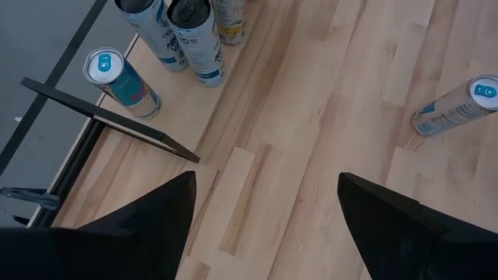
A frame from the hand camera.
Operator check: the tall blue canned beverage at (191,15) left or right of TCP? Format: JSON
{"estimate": "left"}
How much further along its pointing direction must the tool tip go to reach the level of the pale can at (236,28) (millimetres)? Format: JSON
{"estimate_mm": 371}
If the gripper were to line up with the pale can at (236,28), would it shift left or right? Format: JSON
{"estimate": "left"}
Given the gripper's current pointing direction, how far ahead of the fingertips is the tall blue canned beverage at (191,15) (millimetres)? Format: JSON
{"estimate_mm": 238}
